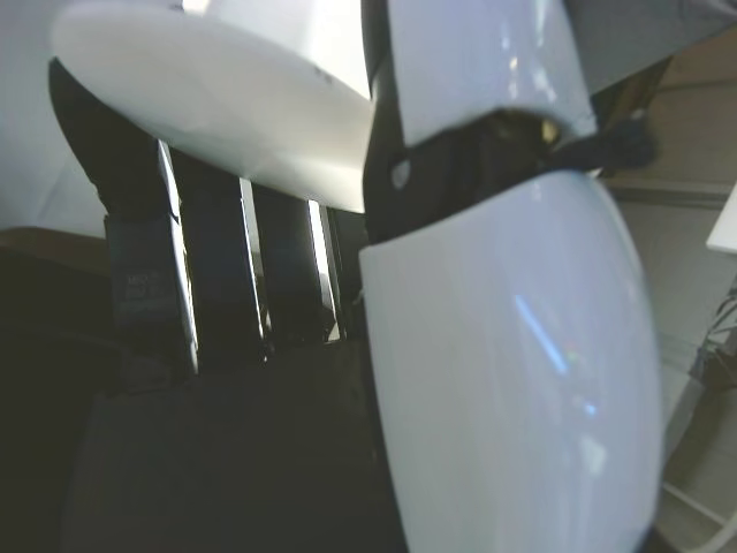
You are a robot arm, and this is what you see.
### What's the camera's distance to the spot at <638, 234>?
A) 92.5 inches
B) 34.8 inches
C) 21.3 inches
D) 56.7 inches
D

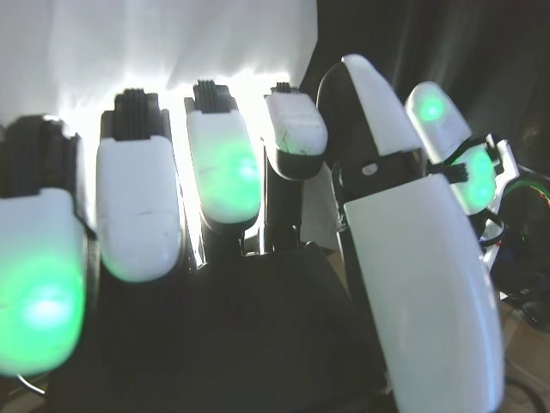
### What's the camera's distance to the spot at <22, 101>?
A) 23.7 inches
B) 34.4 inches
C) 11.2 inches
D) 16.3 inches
C

